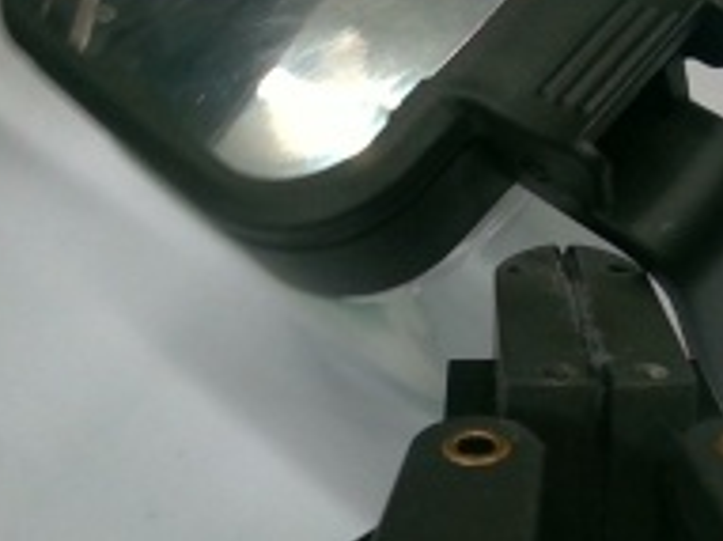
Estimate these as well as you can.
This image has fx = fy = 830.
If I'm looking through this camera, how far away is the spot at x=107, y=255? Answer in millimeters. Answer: Roughly 211 mm from the viewpoint.
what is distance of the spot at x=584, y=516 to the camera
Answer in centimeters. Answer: 7.5 cm.
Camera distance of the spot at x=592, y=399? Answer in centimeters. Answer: Close to 7.4 cm.
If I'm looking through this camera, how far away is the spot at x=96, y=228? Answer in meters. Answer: Roughly 0.217 m.
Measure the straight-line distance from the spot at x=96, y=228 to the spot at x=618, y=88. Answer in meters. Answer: Straight line: 0.159 m.
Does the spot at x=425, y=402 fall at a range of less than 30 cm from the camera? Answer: Yes.
